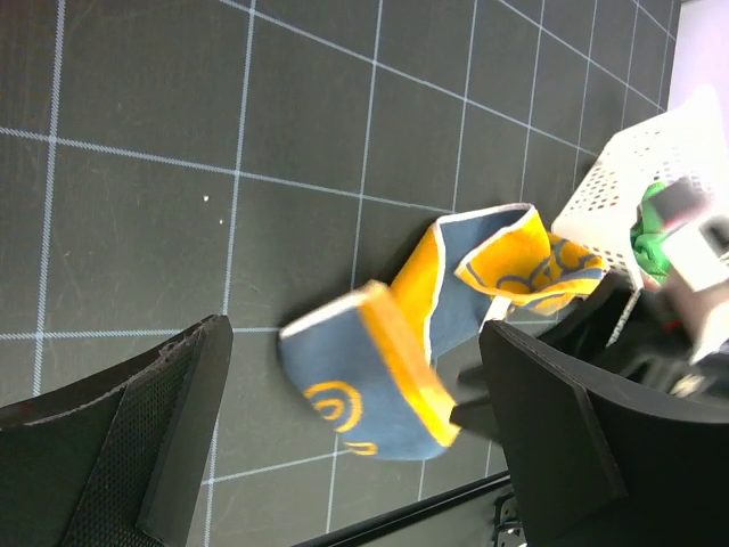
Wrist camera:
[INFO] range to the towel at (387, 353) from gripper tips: 15.5 centimetres
